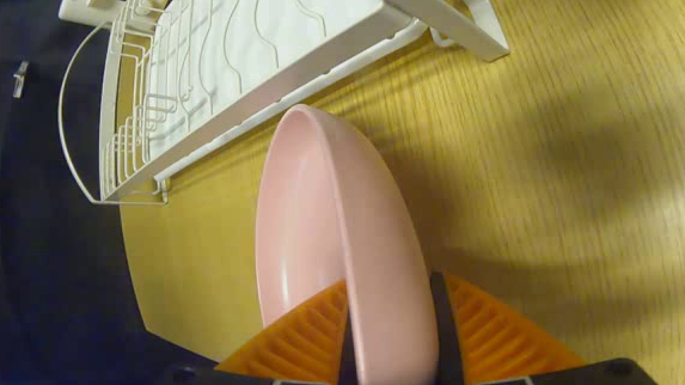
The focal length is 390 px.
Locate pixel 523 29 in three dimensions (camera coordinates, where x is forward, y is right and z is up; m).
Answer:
(0.146, 0.079, 0.082)

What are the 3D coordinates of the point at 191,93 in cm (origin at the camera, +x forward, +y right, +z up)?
(36.0, -15.3, 10.5)

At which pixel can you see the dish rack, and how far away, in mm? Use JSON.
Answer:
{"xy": [250, 16], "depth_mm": 287}

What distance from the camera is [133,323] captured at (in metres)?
0.740

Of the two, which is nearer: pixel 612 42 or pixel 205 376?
pixel 205 376

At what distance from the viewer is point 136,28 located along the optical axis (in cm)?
44.0

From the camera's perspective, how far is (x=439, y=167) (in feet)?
0.595

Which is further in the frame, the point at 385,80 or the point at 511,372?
the point at 385,80

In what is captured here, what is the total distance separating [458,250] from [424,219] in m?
0.025

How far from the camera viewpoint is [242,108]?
0.193m

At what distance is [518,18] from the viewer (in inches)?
5.77

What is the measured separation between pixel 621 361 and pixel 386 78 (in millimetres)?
182

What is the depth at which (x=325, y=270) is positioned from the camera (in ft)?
0.745

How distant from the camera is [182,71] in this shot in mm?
374

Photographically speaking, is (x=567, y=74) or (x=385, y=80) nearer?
(x=567, y=74)

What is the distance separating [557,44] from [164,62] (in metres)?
0.426

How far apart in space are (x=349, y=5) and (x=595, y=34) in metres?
0.146

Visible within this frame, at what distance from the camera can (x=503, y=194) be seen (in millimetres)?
160

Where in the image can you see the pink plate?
[334,221]
